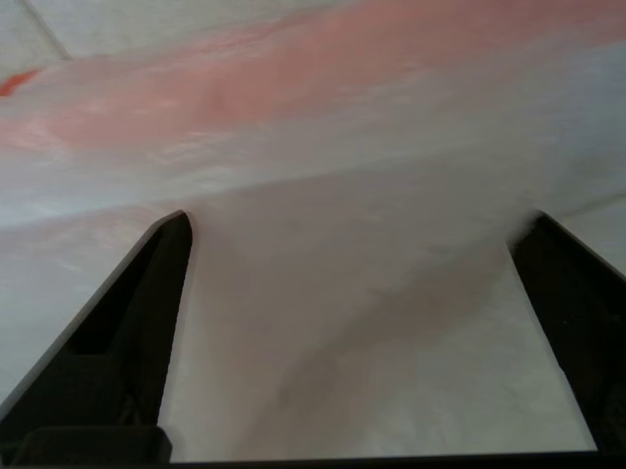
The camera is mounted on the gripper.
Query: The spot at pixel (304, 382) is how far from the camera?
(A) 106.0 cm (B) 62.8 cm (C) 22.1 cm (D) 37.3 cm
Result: C
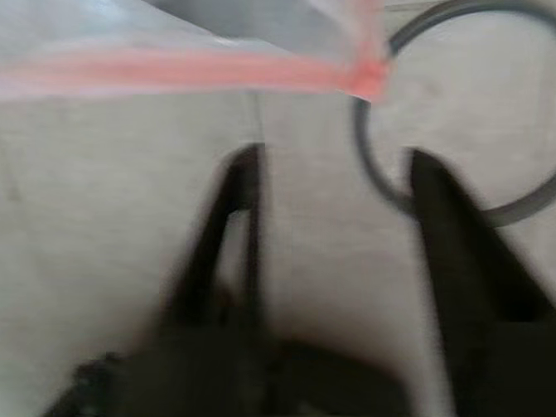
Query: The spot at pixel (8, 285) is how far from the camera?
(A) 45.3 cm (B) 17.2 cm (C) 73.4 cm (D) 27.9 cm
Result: C
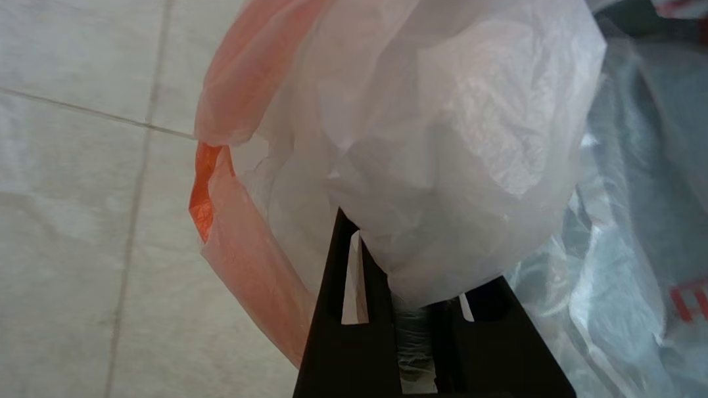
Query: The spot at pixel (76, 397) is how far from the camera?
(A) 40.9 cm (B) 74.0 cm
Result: A
